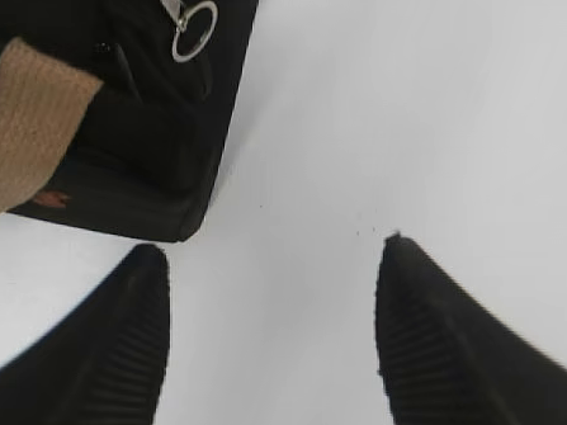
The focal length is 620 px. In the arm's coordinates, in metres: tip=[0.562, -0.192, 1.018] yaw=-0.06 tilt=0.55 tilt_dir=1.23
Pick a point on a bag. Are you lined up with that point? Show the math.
Bag: at (50, 74)
Where the gripper would land: (198, 249)
Error right in the image ≈ -0.050 m
Error up in the image ≈ 0.052 m
Image right, in the arm's axes = (cos(yaw), sin(yaw)) = (cos(-0.06), sin(-0.06)) = (0.998, -0.060)
Image up, in the arm's axes = (-sin(yaw), cos(yaw)) = (0.060, 0.998)
Move = error right · image right + error up · image up = -0.050 · (0.998, -0.060) + 0.052 · (0.060, 0.998) = (-0.047, 0.055) m
Goal = tip + move = (0.562, -0.192) + (-0.047, 0.055) = (0.515, -0.137) m
Distance to move = √((-0.047)² + 0.055²) = 0.072 m
Lined up (within 0.02 m)? 0.072 ≥ 0.02, so no
